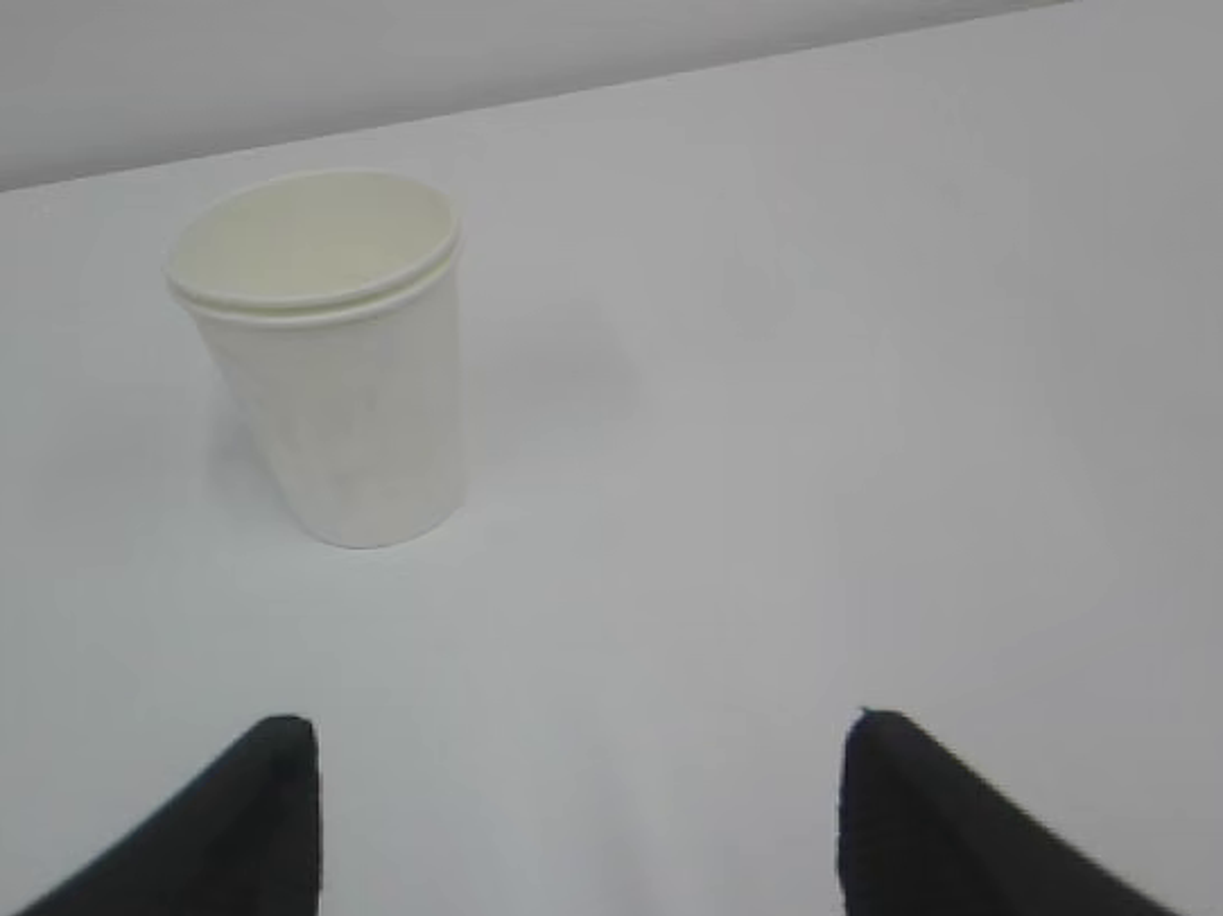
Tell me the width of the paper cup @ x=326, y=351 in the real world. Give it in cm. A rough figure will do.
6 cm.
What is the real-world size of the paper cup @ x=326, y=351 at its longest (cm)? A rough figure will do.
10 cm.
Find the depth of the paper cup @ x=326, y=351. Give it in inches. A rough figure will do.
11 in.
